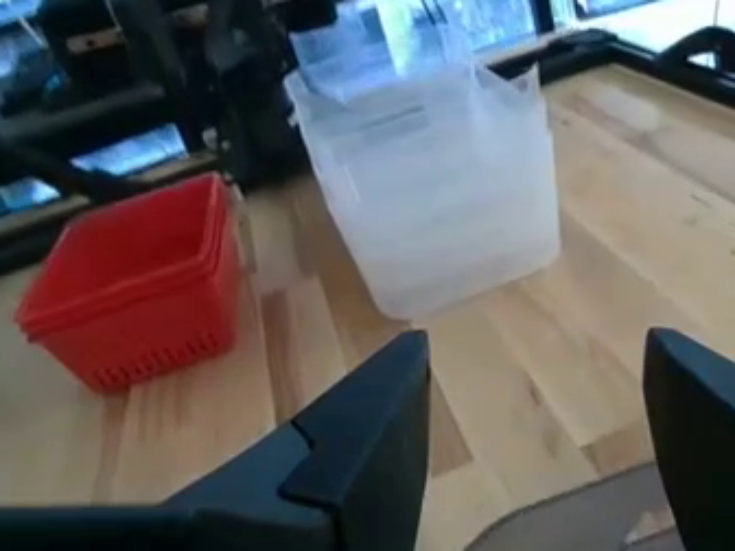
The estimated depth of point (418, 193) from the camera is 0.40 m.
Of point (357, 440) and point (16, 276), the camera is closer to point (357, 440).
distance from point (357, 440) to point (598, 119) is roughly 0.57 m
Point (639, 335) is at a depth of 0.35 m.
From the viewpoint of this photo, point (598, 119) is 0.59 m away.
